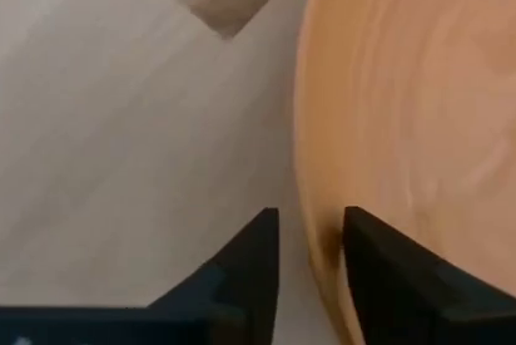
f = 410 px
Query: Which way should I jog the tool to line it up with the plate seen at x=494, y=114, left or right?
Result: right
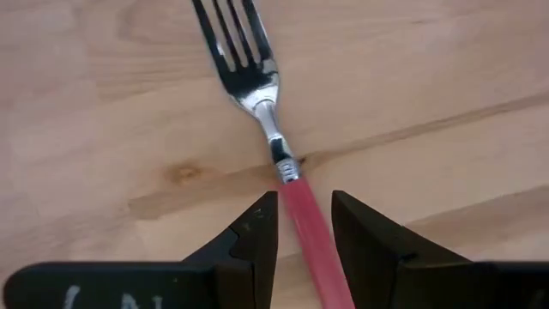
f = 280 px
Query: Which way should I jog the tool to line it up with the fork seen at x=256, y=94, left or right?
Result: left
